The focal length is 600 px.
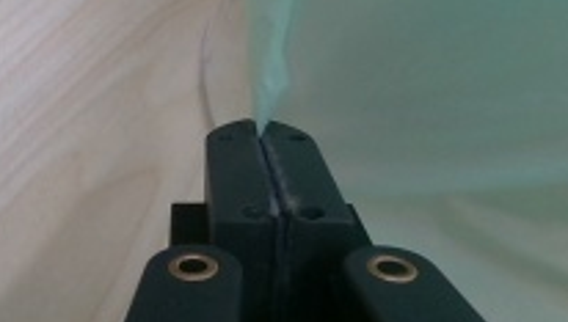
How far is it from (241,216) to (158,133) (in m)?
0.103

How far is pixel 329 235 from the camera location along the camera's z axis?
8.5 centimetres

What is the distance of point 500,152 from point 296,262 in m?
0.163

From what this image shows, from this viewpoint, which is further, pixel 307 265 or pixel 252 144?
pixel 252 144

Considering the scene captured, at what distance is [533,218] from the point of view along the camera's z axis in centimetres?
22.2

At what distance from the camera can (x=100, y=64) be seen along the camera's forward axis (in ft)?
0.609

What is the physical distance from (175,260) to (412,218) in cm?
14.6

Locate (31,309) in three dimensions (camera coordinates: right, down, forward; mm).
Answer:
(-63, 37, 145)

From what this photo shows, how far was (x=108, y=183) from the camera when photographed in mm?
168

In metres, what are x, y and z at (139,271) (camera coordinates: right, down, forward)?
(-0.039, 0.030, 0.160)

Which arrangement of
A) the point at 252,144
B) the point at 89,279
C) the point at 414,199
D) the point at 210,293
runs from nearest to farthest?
the point at 210,293 → the point at 252,144 → the point at 89,279 → the point at 414,199

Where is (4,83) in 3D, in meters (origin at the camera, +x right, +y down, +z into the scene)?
(-0.084, -0.023, 0.169)

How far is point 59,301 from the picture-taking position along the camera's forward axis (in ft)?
0.487

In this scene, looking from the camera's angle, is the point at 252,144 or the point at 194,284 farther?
the point at 252,144

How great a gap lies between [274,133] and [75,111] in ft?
0.237

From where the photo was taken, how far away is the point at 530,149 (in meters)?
0.231

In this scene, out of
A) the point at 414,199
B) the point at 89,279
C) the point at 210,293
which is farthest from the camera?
the point at 414,199

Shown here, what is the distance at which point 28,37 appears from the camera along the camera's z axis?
0.180 meters

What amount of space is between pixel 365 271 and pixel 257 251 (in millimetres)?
17

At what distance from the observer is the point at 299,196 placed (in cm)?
9.2

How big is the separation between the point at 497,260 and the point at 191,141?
109mm

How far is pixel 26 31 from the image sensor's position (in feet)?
0.592

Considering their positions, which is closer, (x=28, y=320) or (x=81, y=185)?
(x=28, y=320)
